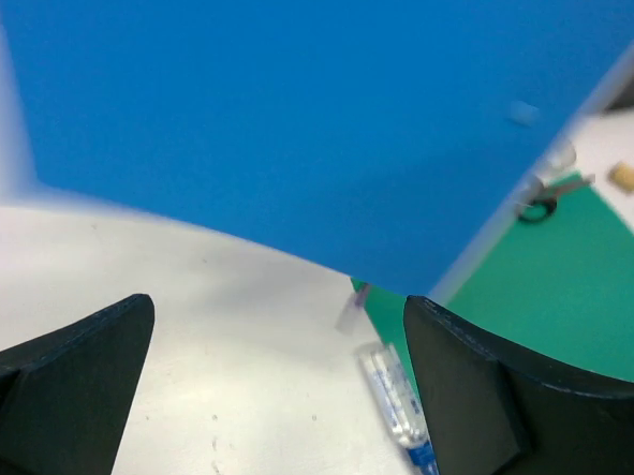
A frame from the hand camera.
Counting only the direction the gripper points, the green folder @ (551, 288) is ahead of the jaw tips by 17.0 cm.
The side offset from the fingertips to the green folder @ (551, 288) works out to 28.0 cm right.
